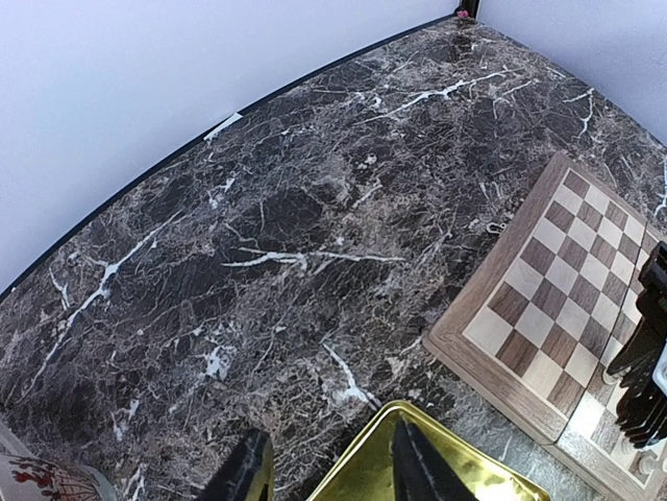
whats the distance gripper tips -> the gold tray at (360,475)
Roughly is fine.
approx 19 cm
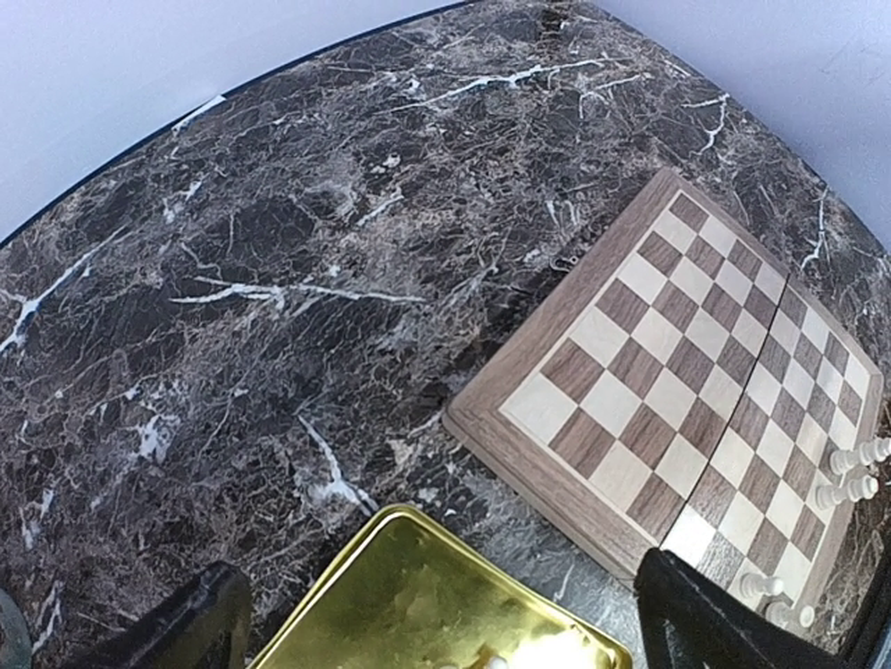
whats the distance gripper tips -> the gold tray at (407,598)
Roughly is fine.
approx 16 cm
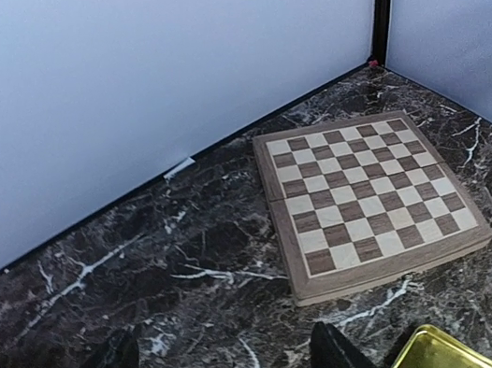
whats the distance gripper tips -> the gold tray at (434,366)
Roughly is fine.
approx 32 cm
